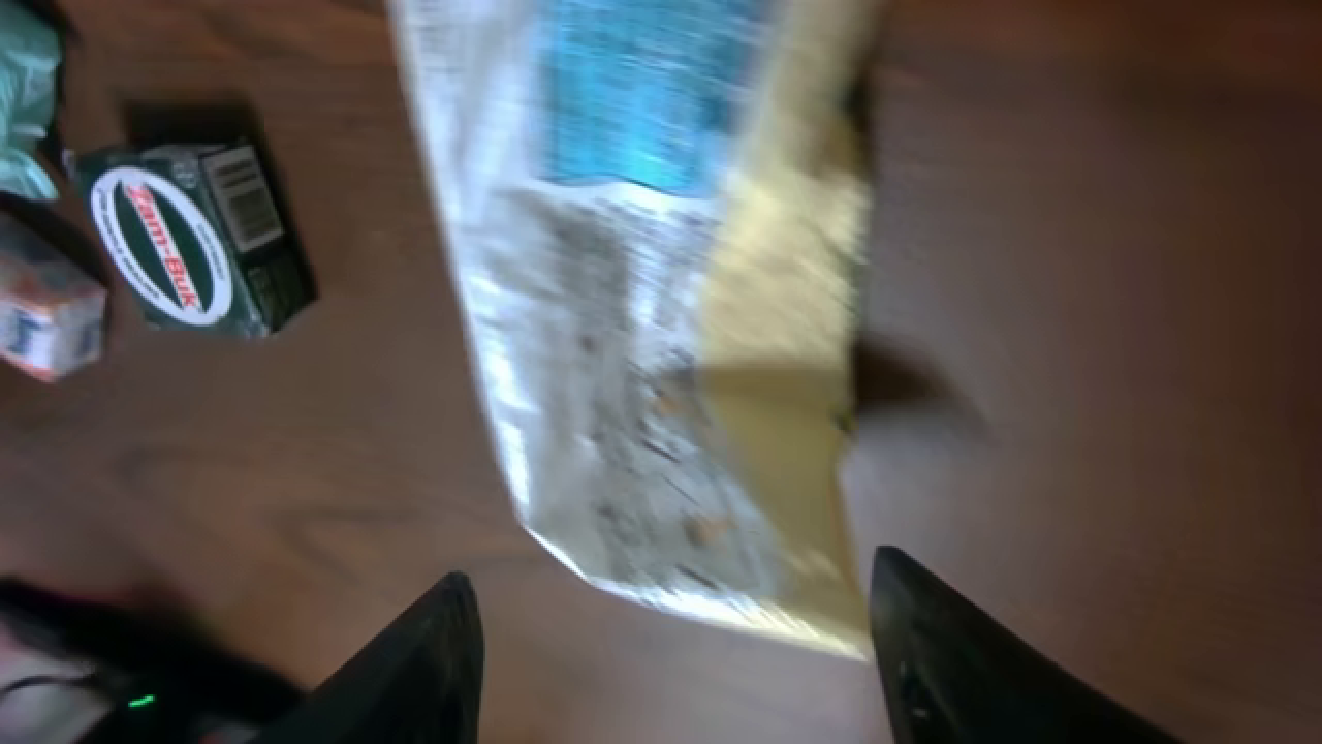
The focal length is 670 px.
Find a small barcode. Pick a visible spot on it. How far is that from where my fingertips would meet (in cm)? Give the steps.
Where the fingertips would meet: pixel (653, 615), depth ≈ 9.5 cm
Small barcode: pixel (240, 187), depth ≈ 21.4 cm
Forward = object depth - fingertip depth = 21.4 - 9.5 = 11.9 cm
Right of the fingertips ≈ -13.3 cm
Down from the fingertips ≈ -9.3 cm
Straight-line distance = sqrt(forward^2 + right^2 + down^2) = sqrt(11.9^2 + (-13.3)^2 + (-9.3)^2) = 20.1 cm
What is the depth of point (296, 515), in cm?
32.6
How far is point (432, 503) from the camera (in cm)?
28.3
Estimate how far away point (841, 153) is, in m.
0.147
